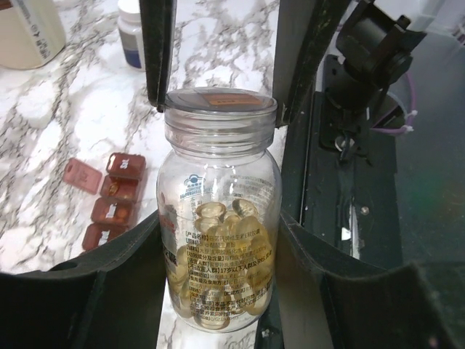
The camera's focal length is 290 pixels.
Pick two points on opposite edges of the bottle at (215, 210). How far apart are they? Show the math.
True size ≈ 4.6 cm
Endpoints: (159, 210), (279, 210)
Apparent size = 279 - 159 = 120 px
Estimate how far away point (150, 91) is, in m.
0.09
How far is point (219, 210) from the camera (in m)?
0.10
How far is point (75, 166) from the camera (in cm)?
28.3
